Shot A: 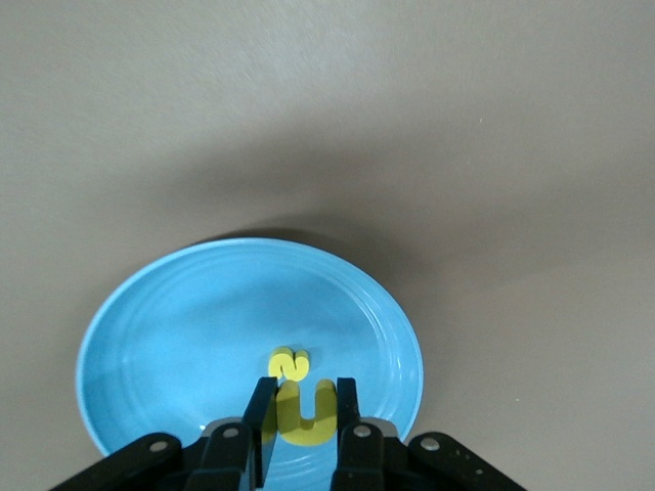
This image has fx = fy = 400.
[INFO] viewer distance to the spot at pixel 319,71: 19.8 cm
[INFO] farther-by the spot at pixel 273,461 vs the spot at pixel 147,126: 7.5 cm
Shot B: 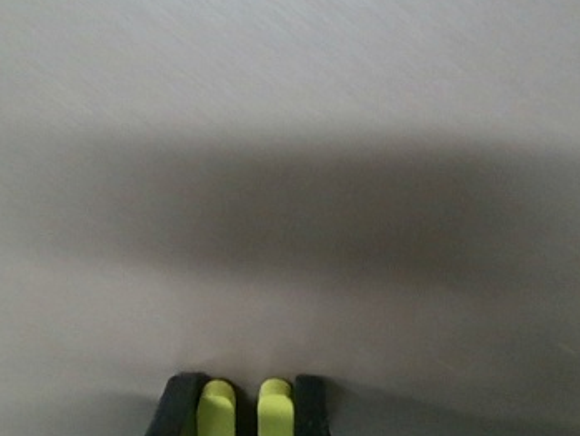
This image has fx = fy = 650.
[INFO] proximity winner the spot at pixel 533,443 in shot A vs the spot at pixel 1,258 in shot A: The spot at pixel 1,258 in shot A
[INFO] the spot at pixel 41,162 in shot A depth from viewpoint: 20.1 cm
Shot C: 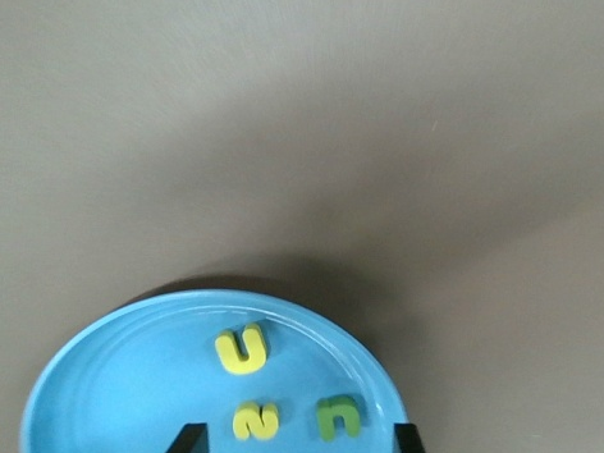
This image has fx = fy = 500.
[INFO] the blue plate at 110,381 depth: 26.5 cm
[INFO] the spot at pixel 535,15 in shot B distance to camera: 13.6 cm
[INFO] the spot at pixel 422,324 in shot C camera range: 26.5 cm
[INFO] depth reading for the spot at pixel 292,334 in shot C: 25.7 cm
